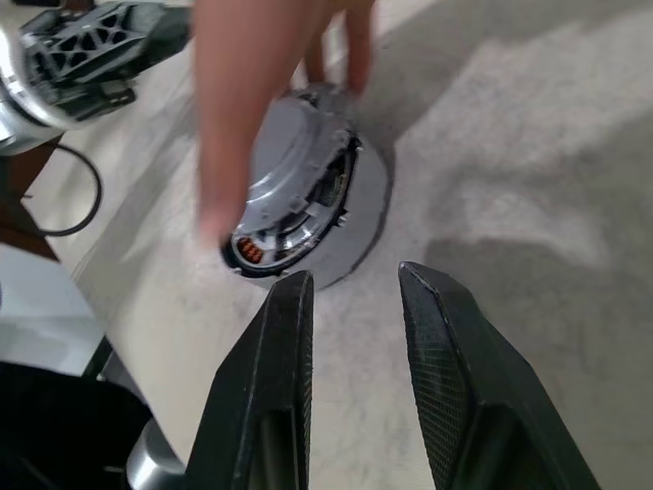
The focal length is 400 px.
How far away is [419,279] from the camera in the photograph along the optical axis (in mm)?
85

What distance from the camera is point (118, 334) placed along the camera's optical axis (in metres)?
0.291

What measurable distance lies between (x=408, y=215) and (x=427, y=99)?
6.4 centimetres

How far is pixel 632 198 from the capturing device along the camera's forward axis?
12.7 cm

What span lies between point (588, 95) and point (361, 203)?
0.307ft

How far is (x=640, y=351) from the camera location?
0.366 ft

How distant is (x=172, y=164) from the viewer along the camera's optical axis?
33.6 cm

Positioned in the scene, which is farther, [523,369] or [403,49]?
[403,49]

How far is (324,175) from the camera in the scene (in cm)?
16.5

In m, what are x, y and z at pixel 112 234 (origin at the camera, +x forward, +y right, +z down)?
(0.360, -0.188, -0.009)

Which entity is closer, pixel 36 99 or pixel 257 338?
pixel 257 338

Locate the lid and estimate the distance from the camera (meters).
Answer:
(291,174), 0.159 meters

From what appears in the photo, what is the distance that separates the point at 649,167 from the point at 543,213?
0.108ft

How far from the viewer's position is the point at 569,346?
12.2cm

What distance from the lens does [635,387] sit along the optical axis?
0.358 feet

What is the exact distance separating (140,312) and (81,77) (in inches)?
6.13

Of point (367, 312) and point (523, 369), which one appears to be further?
point (367, 312)

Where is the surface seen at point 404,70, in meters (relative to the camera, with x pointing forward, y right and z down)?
(0.216, 0.045, -0.094)
